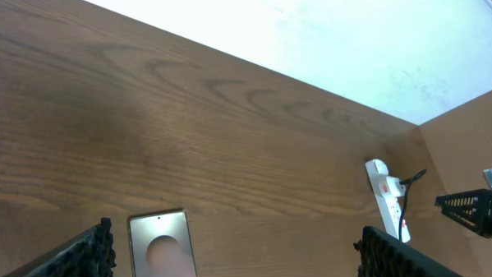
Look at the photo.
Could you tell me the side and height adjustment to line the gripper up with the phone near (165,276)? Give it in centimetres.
left by 9.8, down by 22.4
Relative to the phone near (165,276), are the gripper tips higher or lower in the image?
higher
